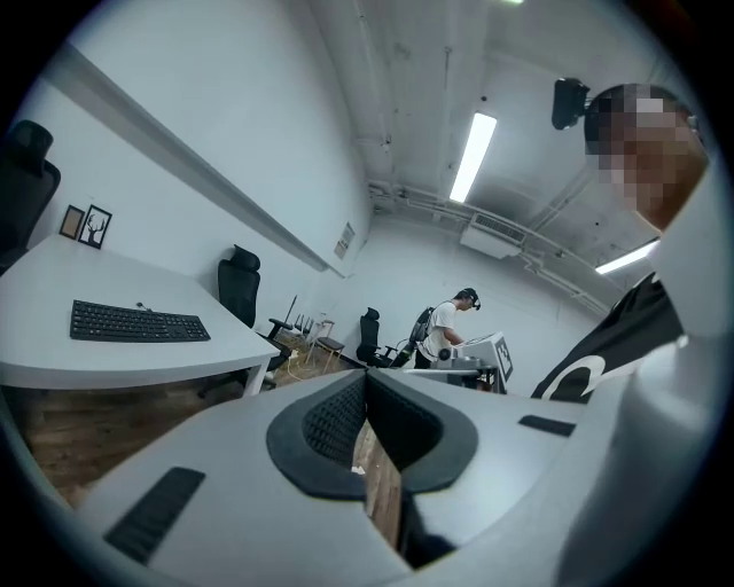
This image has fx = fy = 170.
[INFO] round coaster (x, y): Round coaster not found
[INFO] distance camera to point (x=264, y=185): 1.11 metres
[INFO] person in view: Y
